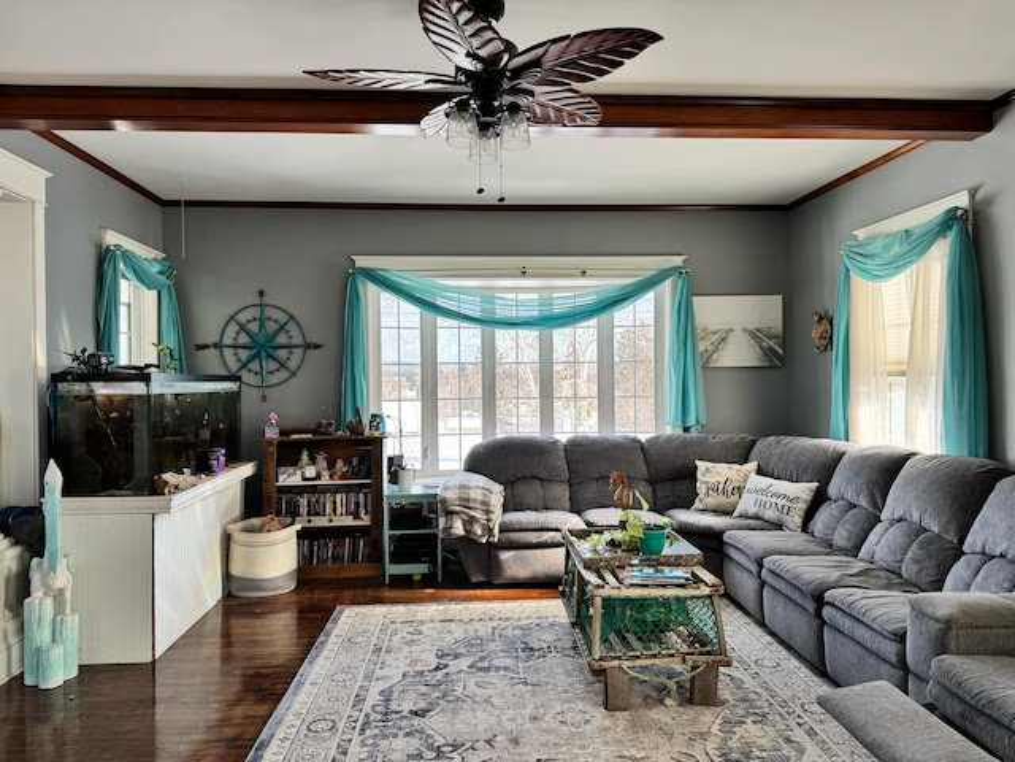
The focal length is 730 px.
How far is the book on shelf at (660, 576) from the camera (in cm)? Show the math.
Endpoints: (618, 576), (693, 576)
Physical size ~ 32.8 cm
Size in pixels = 693 - 618 = 75 px
Distance = focal length * physical size / size in pixels = 730 * 32.8 / 75 = 319.3 cm
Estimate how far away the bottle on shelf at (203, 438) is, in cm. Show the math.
Endpoints: (204, 411), (200, 473)
Physical size ~ 38.9 cm
Size in pixels = sqrt((204 - 200)**2 + (473 - 411)**2) = 62 px
Distance = focal length * physical size / size in pixels = 730 * 38.9 / 62 = 458.0 cm
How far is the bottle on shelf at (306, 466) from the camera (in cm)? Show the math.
Endpoints: (302, 448), (311, 481)
Physical size ~ 23.8 cm
Size in pixels = sqrt((311 - 302)**2 + (481 - 448)**2) = 34 px
Distance = focal length * physical size / size in pixels = 730 * 23.8 / 34 = 511.0 cm
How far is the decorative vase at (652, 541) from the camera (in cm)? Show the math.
Endpoints: (639, 541), (667, 541)
Physical size ~ 13.5 cm
Size in pixels = 667 - 639 = 28 px
Distance = focal length * physical size / size in pixels = 730 * 13.5 / 28 = 352.0 cm
